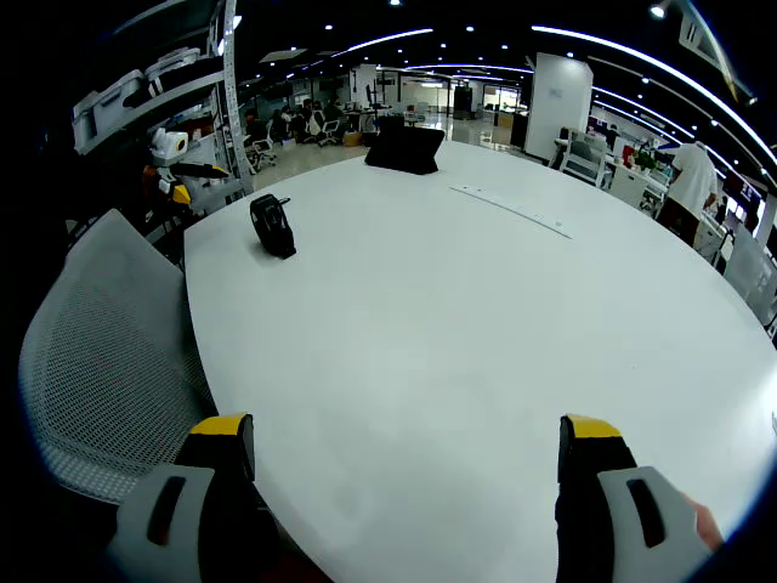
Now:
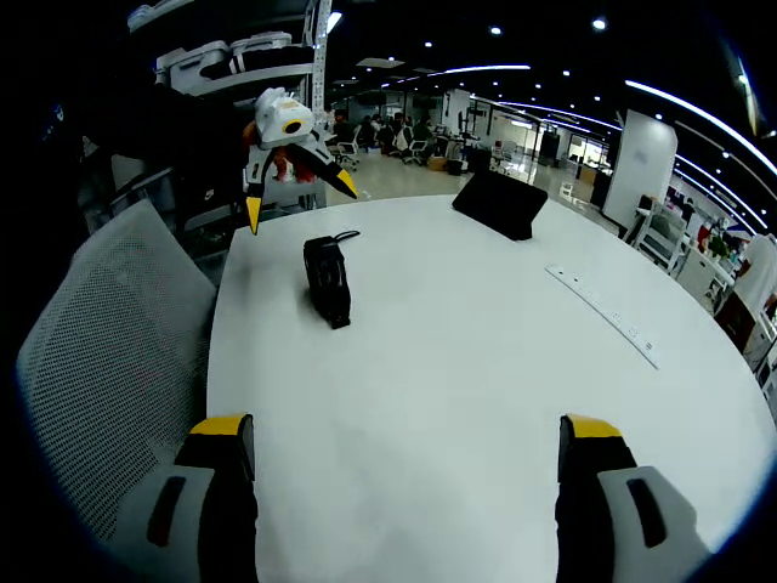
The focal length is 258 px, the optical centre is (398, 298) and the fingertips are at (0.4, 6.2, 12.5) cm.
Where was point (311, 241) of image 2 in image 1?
[255, 200]
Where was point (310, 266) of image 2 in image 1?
[257, 219]
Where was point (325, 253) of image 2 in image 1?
[268, 202]
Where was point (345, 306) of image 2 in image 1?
[290, 240]
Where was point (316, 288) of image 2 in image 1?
[265, 234]
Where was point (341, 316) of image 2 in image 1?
[288, 248]
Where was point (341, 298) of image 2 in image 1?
[286, 238]
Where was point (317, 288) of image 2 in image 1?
[266, 233]
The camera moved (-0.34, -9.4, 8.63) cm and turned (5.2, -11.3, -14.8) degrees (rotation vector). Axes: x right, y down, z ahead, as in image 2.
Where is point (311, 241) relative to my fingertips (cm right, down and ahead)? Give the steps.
Match in image 1: (255, 200)
Lens distortion: too large to triangulate
Depth by eye ~ 31.7 cm
Right of the camera ~ -11.3 cm
Down from the camera ~ -7.4 cm
Offset = (right, down, depth) - fingertips = (-11.3, -7.4, 31.7) - (0.4, 6.2, 12.5) = (-11.7, -13.6, 19.2) cm
Between the fingers? no
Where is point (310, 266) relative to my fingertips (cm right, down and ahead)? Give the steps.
Match in image 1: (257, 219)
Lens distortion: too large to triangulate
Depth by eye ~ 30.5 cm
Right of the camera ~ -10.9 cm
Down from the camera ~ -3.9 cm
Offset = (right, down, depth) - fingertips = (-10.9, -3.9, 30.5) - (0.4, 6.2, 12.5) = (-11.3, -10.1, 18.0) cm
Between the fingers? no
